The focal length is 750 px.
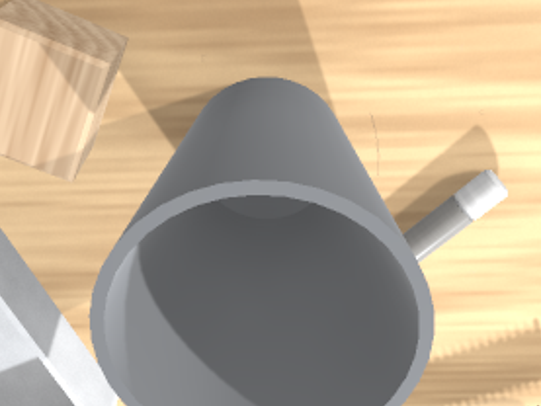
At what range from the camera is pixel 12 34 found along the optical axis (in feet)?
0.634

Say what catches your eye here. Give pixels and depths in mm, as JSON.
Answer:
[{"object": "cup", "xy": [262, 287], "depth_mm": 215}, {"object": "block", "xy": [41, 86], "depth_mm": 199}]

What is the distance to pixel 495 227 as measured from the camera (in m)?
0.251

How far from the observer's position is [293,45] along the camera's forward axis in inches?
8.88

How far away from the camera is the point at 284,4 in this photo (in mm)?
220

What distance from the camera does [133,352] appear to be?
165 mm

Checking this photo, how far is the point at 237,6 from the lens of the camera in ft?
0.724
